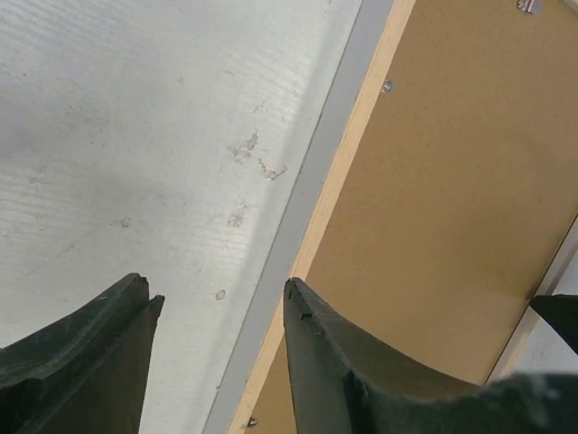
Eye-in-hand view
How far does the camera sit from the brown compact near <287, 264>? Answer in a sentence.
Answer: No brown compact in view, so I can't say.
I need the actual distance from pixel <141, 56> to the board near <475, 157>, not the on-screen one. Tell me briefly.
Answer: About 24.0 centimetres apart.
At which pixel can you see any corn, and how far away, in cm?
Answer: This photo doesn't show any corn.
